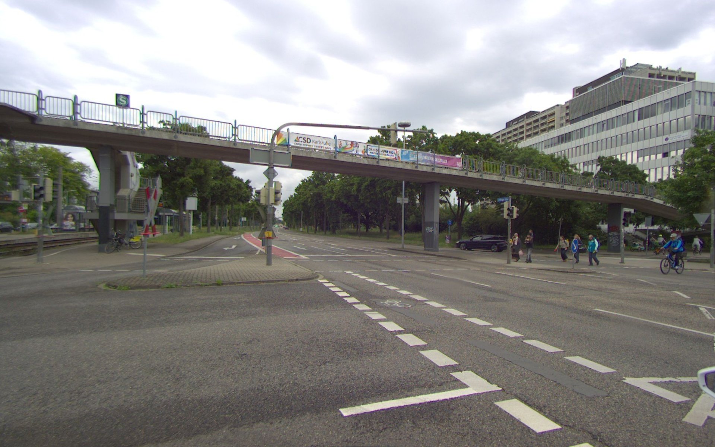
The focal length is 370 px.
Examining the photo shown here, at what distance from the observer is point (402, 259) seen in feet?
52.9

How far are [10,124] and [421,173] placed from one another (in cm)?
2212

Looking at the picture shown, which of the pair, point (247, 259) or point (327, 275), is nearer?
point (327, 275)

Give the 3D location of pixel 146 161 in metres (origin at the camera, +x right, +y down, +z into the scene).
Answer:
(-20.31, -5.89, 34.91)

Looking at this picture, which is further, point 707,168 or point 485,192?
point 485,192

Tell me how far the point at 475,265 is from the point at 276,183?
8225 mm

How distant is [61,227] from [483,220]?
53.8 m

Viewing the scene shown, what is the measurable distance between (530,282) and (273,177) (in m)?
9.43

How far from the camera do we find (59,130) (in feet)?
57.0

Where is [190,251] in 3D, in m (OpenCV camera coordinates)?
(-7.56, 1.09, 16.36)

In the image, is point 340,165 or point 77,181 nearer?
point 340,165

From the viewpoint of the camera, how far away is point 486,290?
823 cm

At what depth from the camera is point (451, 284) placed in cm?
894

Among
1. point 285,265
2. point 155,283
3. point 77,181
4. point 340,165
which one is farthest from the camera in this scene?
point 77,181

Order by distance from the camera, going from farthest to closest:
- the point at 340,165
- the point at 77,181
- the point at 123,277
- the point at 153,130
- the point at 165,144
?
1. the point at 77,181
2. the point at 340,165
3. the point at 165,144
4. the point at 153,130
5. the point at 123,277

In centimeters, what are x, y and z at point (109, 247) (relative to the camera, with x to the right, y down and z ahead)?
(-1162, 95, 1701)

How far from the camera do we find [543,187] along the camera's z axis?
3075 centimetres

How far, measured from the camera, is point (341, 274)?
31.9ft

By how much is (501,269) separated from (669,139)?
7218 centimetres

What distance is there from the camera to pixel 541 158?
124 ft

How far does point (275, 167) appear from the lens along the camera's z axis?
14128 millimetres

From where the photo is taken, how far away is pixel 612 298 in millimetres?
7767

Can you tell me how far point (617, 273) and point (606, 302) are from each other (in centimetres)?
770
